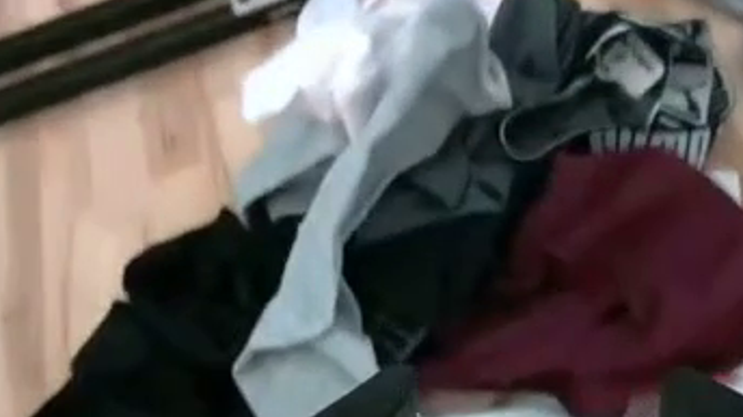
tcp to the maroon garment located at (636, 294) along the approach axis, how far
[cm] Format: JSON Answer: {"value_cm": 20.2}
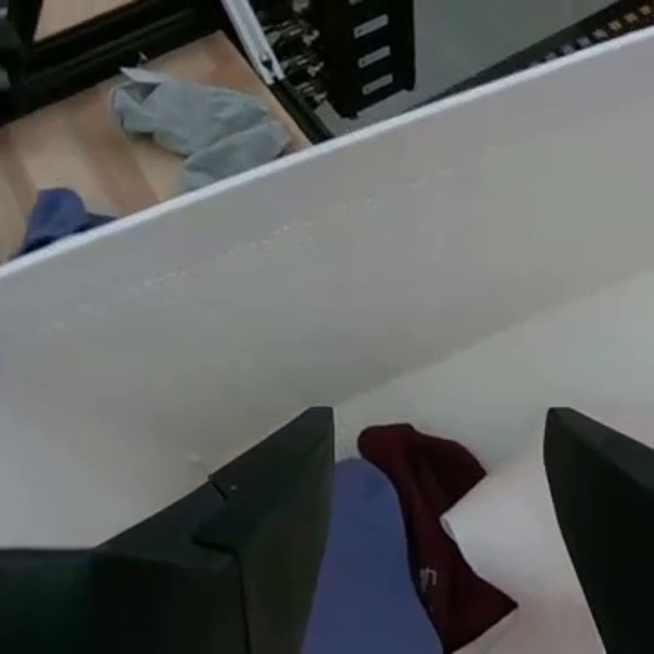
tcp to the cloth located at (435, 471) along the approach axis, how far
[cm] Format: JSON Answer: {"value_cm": 17.6}
